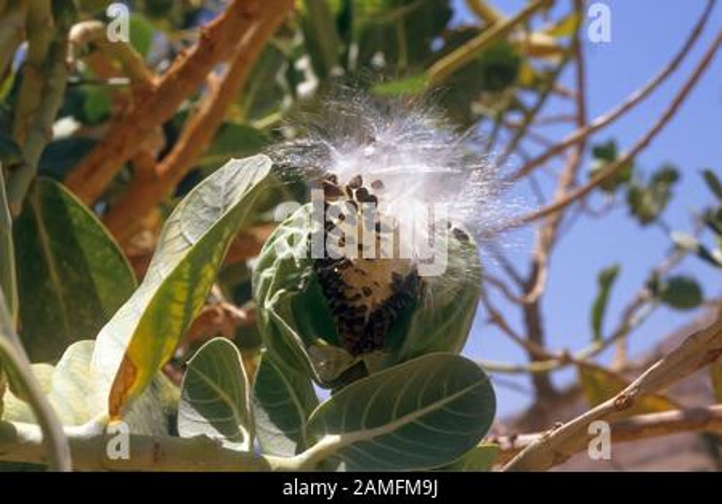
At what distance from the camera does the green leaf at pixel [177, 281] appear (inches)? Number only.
28.3

